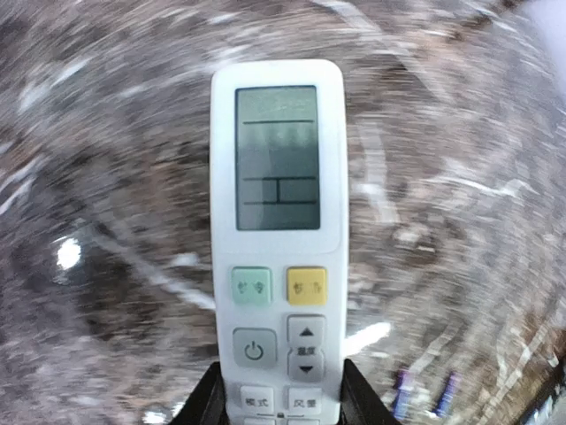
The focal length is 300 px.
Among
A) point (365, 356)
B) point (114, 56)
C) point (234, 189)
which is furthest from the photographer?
point (365, 356)

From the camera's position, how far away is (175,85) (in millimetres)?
149

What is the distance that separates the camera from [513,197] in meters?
0.260

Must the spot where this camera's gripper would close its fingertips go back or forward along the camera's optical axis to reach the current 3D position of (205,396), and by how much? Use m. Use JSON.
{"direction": "back", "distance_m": 0.022}

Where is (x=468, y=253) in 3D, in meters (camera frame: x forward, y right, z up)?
(0.222, 0.165, -0.034)

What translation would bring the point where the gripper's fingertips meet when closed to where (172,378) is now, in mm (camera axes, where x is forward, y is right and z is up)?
(46, -57, -33)

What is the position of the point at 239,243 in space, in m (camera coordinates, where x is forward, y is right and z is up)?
(0.077, -0.009, -0.007)

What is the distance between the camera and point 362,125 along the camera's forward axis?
0.189 meters

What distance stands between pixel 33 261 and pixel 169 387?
3.81 inches

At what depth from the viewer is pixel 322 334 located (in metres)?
0.077

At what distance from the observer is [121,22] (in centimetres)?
13.9

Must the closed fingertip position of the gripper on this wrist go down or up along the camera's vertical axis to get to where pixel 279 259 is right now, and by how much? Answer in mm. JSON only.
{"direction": "up", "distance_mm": 42}

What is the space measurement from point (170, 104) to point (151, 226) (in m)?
0.065

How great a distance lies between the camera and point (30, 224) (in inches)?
4.68

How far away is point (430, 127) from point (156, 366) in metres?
0.250

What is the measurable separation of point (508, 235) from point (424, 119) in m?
0.164

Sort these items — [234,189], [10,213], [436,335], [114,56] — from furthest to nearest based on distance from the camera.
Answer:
[436,335] → [114,56] → [10,213] → [234,189]

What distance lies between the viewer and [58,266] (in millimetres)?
123

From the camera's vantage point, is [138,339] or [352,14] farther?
[352,14]

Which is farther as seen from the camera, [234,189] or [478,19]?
[478,19]

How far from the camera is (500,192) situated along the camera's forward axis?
0.817 feet

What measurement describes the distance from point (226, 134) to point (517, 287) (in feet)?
1.156

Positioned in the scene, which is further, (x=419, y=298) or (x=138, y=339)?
(x=419, y=298)

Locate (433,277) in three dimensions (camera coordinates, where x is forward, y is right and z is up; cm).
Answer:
(20.5, 11.9, -4.8)

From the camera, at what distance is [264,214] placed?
0.249 ft

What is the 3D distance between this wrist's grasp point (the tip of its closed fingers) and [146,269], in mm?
85
